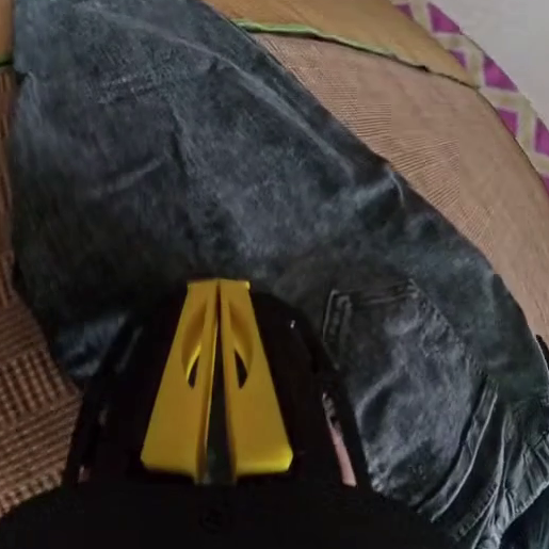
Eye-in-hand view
the spot at pixel <357, 225> or the spot at pixel <412, 448> in front - the spot at pixel <412, 448>
the spot at pixel <82, 364> z distance from camera - 180 millimeters
depth at the spot at pixel <9, 52> - 245 millimeters
the spot at pixel <490, 307> depth value - 367 millimeters
range to the spot at pixel <48, 74> - 252 millimeters
